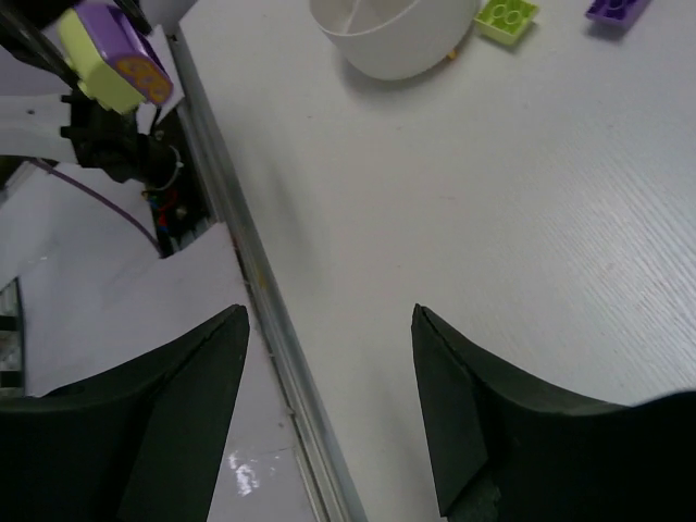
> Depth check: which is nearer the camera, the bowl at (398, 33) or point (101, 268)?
bowl at (398, 33)
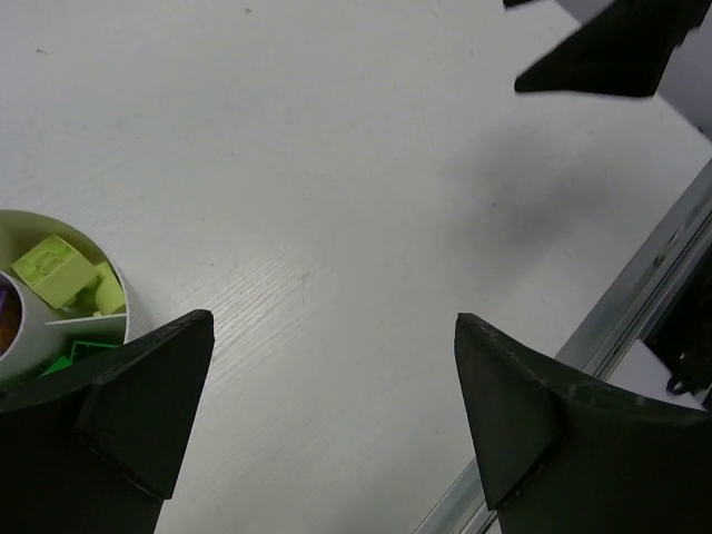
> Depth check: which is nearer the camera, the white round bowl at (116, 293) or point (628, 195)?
white round bowl at (116, 293)
